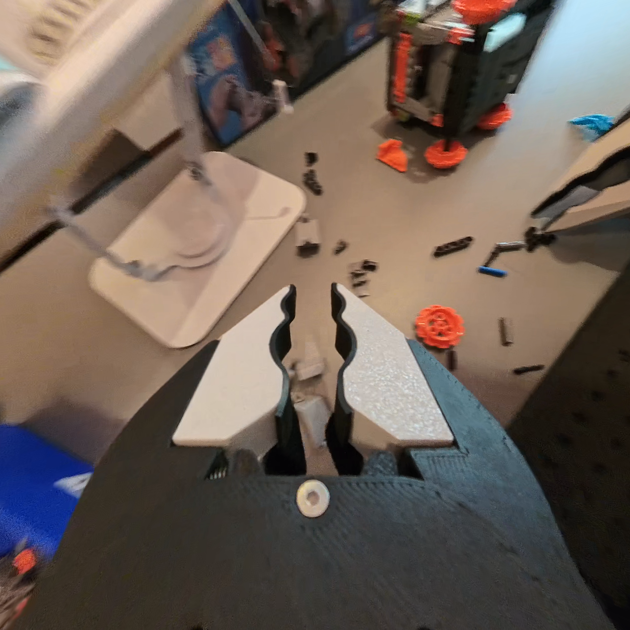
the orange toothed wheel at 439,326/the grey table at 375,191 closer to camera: the orange toothed wheel
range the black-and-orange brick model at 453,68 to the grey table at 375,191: 0.12 m
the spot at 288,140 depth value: 0.34 m
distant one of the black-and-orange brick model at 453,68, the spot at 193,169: the spot at 193,169
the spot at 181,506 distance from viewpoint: 0.05 m
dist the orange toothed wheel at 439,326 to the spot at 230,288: 0.21 m
